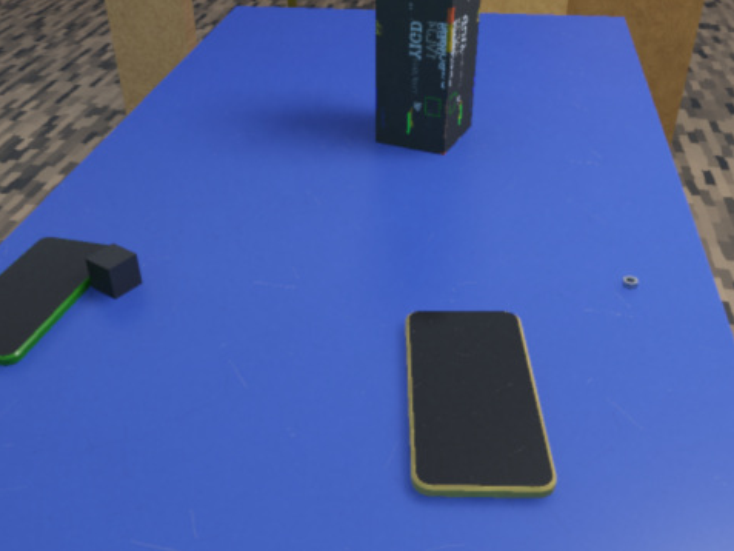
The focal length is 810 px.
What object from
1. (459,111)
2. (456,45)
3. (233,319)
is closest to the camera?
(233,319)

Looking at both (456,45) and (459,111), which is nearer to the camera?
(456,45)

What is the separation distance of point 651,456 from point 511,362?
99 mm

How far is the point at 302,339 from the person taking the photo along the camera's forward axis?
0.538m

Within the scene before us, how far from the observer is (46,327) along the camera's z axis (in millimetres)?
542

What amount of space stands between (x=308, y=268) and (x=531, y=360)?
18.5 centimetres

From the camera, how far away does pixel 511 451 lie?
1.448 feet

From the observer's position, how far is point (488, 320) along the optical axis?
54.0 centimetres

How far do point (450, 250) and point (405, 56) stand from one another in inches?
8.20

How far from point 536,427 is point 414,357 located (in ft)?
0.295

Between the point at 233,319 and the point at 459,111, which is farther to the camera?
the point at 459,111

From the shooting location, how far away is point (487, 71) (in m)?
0.956

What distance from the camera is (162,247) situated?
0.637m

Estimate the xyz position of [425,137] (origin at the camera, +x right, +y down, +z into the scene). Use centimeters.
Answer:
(5.5, -12.9, 76.8)

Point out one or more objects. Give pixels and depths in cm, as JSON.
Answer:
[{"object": "phone", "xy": [19, 303], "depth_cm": 55.9}, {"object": "block", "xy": [114, 271], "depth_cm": 56.8}]

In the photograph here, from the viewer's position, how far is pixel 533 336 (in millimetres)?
540

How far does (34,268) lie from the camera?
59.7cm

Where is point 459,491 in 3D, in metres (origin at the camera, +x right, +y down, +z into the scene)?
(0.048, 0.113, 0.421)
